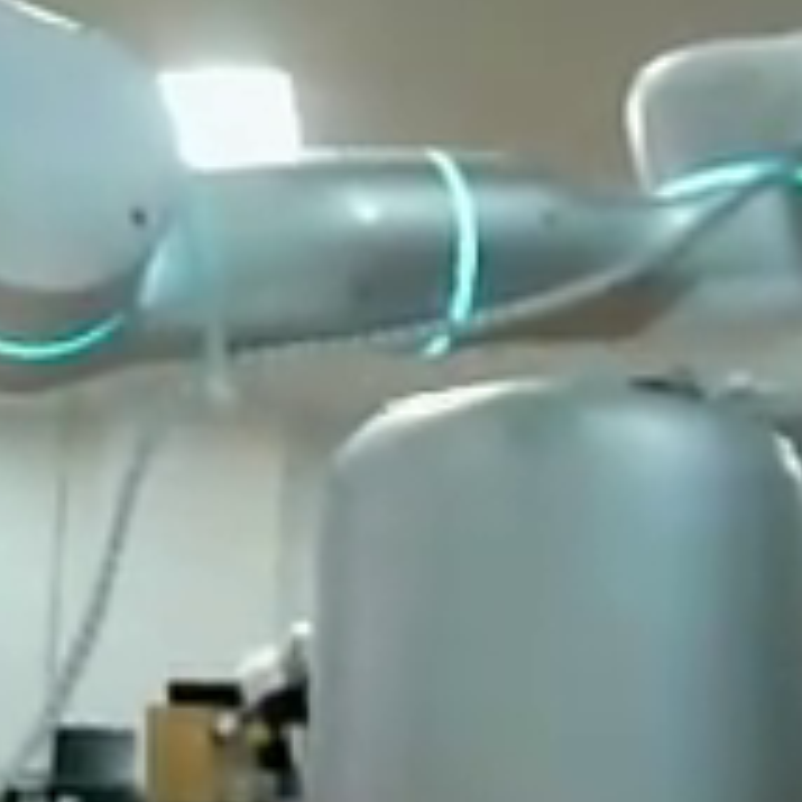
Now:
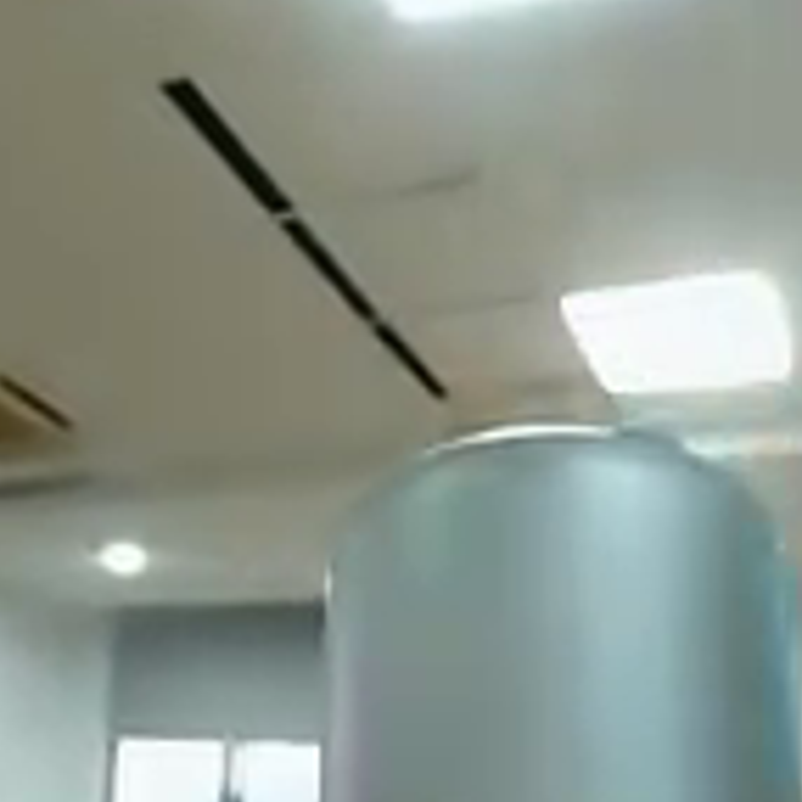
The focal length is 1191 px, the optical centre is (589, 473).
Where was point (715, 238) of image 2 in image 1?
[248, 32]
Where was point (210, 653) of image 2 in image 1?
out of view
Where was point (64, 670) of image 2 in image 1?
out of view
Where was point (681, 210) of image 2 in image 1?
out of view
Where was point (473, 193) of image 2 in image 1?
out of view
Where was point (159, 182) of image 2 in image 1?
out of view
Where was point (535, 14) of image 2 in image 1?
out of view
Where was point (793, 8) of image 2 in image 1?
out of view
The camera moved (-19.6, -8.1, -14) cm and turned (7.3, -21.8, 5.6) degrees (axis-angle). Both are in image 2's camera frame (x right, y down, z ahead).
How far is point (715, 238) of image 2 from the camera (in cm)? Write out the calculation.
In image 1: (248, 32)
Lens distortion: too large to triangulate
Depth by eye ≈ 313.0 cm
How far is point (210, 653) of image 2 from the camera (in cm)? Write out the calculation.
In image 1: out of view, so can't triangulate
Depth by eye ≈ 575.9 cm
